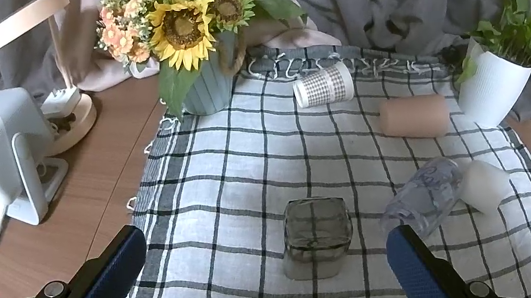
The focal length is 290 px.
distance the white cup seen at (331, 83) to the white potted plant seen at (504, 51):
347 mm
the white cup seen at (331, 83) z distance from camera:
483 mm
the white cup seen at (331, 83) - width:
58 mm
